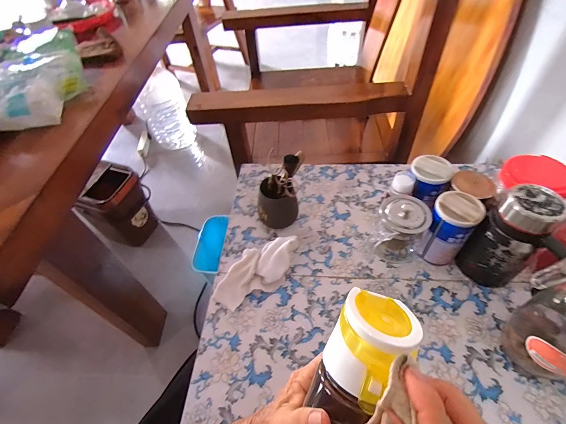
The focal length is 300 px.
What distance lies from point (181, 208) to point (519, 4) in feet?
5.050

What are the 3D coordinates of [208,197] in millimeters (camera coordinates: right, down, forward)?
(-436, -87, 1763)

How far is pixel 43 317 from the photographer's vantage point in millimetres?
1066

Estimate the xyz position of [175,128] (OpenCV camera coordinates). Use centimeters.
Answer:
(-58.5, -45.6, 163.1)

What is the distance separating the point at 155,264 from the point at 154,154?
72.4 cm

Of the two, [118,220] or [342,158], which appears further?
[118,220]

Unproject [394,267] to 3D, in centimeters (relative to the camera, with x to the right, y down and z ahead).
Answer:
(19.6, 9.8, 52.5)

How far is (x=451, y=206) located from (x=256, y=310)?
34.3 centimetres

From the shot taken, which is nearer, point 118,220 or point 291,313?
point 291,313

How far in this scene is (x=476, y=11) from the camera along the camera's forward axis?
0.718 metres

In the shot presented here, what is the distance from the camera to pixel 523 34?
2.092 ft

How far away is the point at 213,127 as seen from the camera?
1710 mm

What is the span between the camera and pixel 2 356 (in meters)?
1.056

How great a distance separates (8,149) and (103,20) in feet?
2.266

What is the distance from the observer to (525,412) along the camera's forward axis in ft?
1.257

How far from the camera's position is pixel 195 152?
173.5 centimetres

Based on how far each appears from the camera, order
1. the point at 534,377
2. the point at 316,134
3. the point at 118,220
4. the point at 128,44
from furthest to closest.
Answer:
the point at 118,220 > the point at 316,134 > the point at 128,44 > the point at 534,377

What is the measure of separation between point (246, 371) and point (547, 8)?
838 millimetres

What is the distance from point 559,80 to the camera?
0.541m

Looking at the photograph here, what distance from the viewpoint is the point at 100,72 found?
0.744m

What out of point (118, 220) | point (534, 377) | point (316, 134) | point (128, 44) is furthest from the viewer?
point (118, 220)

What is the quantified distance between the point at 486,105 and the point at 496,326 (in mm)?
565

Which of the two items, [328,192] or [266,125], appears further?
[266,125]
